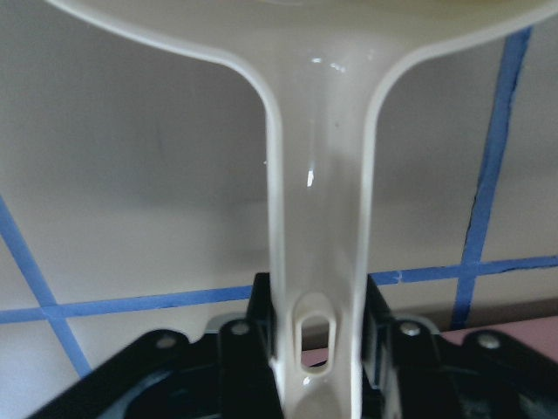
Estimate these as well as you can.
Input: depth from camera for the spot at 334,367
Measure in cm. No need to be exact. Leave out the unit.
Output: 15
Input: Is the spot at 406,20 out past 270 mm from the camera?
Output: No.
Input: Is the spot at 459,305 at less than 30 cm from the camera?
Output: Yes.
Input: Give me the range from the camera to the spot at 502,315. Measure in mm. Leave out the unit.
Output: 229
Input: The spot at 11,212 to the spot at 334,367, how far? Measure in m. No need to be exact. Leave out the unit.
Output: 0.16
